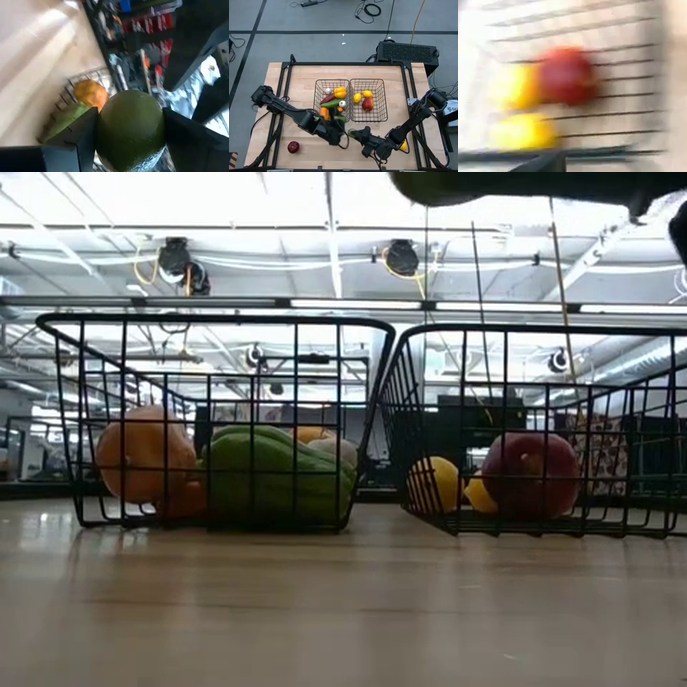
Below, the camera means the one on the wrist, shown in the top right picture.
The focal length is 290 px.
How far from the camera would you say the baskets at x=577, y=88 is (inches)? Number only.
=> 13.7
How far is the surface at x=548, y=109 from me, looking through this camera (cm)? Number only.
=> 41.2
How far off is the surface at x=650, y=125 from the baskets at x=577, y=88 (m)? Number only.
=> 0.097
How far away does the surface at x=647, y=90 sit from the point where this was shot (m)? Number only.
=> 0.355
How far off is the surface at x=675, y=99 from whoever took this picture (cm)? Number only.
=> 33.1
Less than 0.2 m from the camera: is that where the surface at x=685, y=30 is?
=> No.
